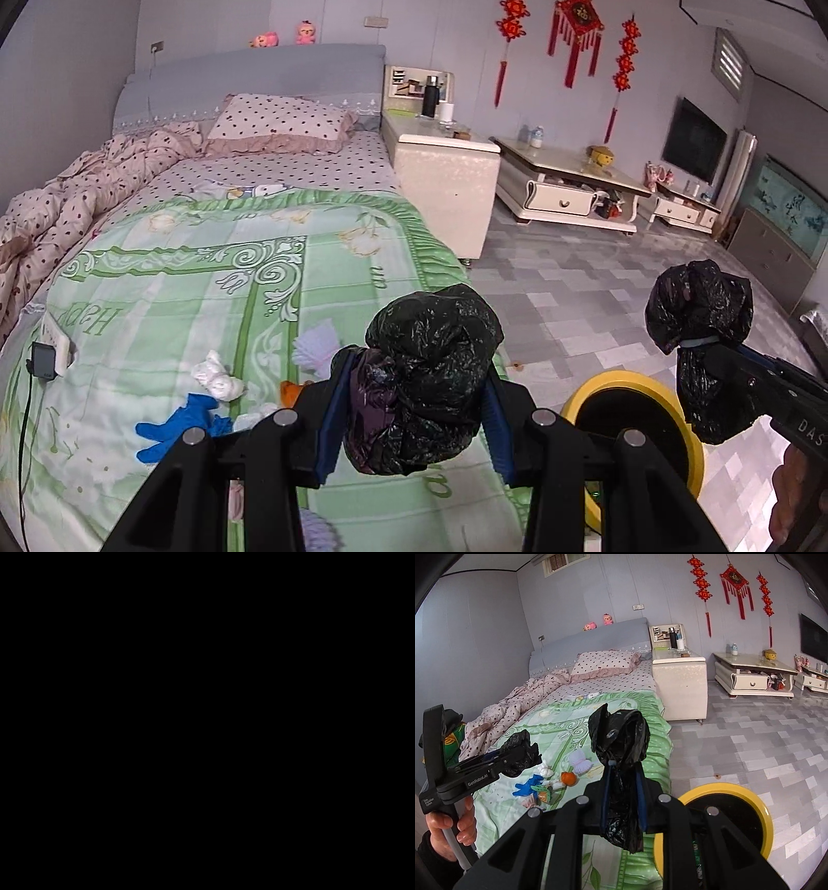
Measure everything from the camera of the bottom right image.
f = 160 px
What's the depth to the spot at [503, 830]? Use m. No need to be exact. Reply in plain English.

0.32 m.

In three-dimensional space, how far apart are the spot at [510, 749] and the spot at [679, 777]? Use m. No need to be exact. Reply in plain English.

Best guess: 0.99 m.

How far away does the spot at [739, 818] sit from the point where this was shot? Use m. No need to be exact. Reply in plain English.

Estimated at 0.27 m.

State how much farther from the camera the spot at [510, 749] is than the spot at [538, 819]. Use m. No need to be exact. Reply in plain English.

Around 0.12 m deeper.

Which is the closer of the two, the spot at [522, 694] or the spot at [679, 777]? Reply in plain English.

The spot at [679, 777] sits closer.

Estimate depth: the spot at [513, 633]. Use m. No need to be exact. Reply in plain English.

That's 1.81 m.

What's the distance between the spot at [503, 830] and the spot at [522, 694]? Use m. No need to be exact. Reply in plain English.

Approximately 1.72 m.

